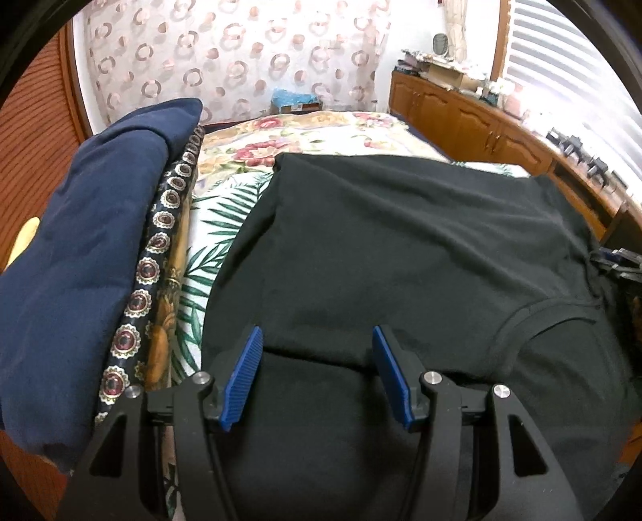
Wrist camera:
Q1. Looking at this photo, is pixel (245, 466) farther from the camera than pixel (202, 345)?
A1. no

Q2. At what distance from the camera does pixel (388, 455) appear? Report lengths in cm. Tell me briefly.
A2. Roughly 9.4 centimeters from the viewpoint.

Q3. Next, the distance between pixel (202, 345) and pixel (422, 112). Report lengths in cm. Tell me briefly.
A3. Around 200.7 centimeters.

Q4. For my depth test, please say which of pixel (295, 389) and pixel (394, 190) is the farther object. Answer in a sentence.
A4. I'd go with pixel (394, 190).

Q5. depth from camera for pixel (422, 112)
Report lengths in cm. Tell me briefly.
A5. 148.0 centimeters or so.

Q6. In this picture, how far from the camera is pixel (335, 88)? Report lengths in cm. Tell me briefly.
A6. 155.0 centimeters.

